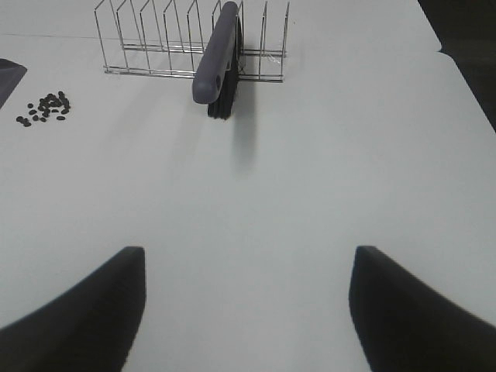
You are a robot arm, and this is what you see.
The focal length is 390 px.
Q1. how far away is the brush seen at (218, 56) from the camera in this shot
A1. 45.2 cm.

Q2. My hand camera: how far up or down to the brush seen at (218, 56) from my aim?
A2. Up 3.7 cm.

Q3. The brush seen at (218, 56) sits on which side of the fingers, left or right?
A3. Left.

